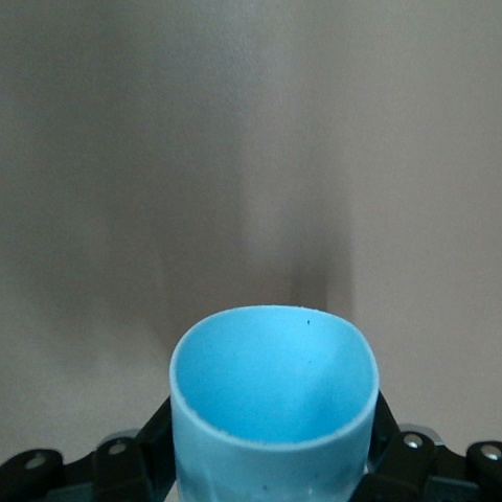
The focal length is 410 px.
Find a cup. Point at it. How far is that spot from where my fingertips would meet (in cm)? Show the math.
Where the fingertips would meet: pixel (276, 400), depth ~ 16.4 cm
Cup: pixel (275, 382), depth ~ 16.7 cm
Forward = object depth - fingertip depth = 16.7 - 16.4 = 0.3 cm
Right of the fingertips ~ 0.0 cm
Down from the fingertips ~ -0.6 cm
Straight-line distance = sqrt(forward**2 + right**2 + down**2) = sqrt(0.3**2 + 0.0**2 + (-0.6)**2) = 0.7 cm
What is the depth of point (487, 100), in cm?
20.1
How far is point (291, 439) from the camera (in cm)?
17.4
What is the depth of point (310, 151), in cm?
18.1
